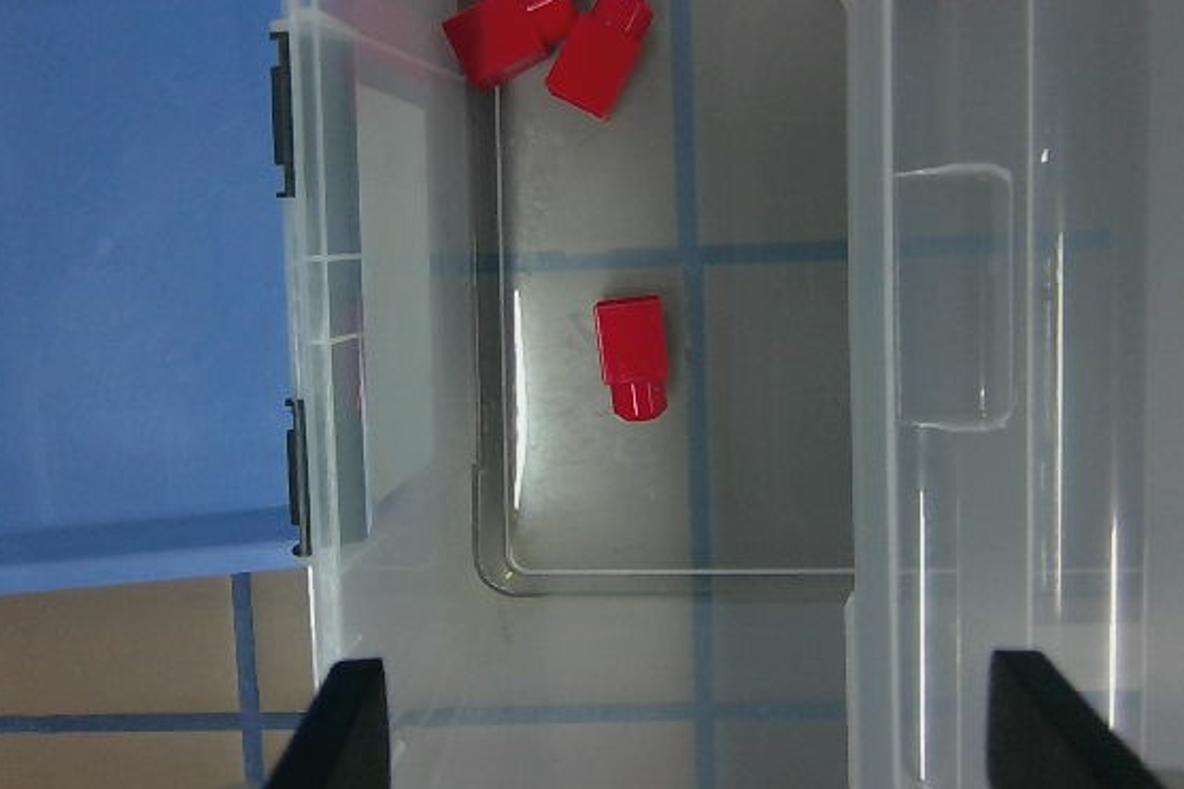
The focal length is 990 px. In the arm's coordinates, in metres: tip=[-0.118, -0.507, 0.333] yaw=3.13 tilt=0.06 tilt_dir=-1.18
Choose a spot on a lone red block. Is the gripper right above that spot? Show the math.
Lone red block: pixel (634, 354)
Going straight down, the gripper lands at: (652, 406)
Gap right in the image ≈ -0.008 m
Gap up in the image ≈ 0.026 m
Image right, in the arm's axes = (cos(yaw), sin(yaw)) = (cos(3.13), sin(3.13)) = (-1.000, 0.012)
Image up, in the arm's axes = (-sin(yaw), cos(yaw)) = (-0.012, -1.000)
Move = gap right · image right + gap up · image up = -0.008 · (-1.000, 0.012) + 0.026 · (-0.012, -1.000) = (0.008, -0.026) m
Goal = tip + move = (-0.118, -0.507) + (0.008, -0.026) = (-0.110, -0.533) m
Length of the move = √(0.008² + (-0.026)²) = 0.027 m
Lined up (within 0.02 m)? 0.027 ≥ 0.02, so no
